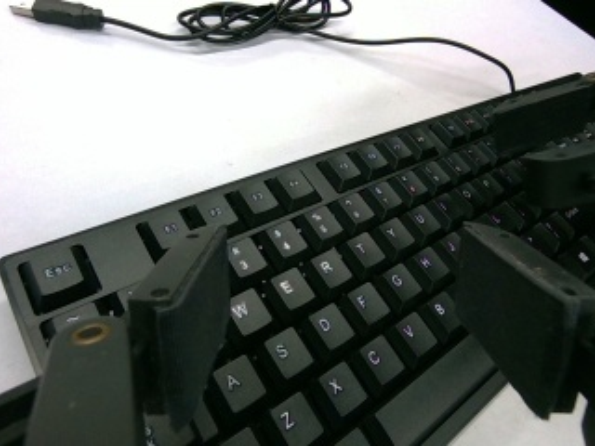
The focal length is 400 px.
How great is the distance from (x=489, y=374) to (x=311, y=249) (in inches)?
3.34

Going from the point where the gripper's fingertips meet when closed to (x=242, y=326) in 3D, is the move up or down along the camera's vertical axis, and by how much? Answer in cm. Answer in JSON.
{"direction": "down", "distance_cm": 2.8}

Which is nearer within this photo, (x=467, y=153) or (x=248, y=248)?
(x=248, y=248)

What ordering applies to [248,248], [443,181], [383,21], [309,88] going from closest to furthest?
[248,248] → [443,181] → [309,88] → [383,21]

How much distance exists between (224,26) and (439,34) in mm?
214

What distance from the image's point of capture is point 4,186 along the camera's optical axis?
16.6cm

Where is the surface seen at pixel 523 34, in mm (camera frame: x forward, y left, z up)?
(423, -244, 204)

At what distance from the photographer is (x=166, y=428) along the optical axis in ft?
0.368

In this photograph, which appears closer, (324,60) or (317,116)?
(317,116)

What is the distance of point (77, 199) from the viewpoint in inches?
6.72

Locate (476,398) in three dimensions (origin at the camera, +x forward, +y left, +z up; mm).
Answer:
(148, -67, -66)

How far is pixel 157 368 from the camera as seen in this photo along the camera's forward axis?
0.211 feet

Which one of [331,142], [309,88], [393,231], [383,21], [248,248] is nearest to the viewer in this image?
[248,248]

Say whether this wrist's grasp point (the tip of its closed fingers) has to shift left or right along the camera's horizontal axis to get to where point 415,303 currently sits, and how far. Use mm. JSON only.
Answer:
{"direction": "right", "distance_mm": 34}

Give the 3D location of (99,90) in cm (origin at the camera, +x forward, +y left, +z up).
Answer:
(21.1, 10.2, 6.9)

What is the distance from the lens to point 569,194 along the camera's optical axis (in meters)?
0.148

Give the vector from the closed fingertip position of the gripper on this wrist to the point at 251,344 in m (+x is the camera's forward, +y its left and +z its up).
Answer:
(0.024, 0.030, -0.035)

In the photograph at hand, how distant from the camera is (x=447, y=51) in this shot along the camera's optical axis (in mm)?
345

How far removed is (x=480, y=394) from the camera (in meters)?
0.149

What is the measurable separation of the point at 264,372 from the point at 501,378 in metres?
0.094

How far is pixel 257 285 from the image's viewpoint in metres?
0.149

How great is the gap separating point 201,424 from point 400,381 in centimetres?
7.0

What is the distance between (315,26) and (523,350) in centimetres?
28.4

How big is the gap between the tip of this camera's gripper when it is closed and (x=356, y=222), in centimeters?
6.2

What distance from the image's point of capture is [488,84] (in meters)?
0.328

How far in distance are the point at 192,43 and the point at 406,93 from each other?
0.489ft
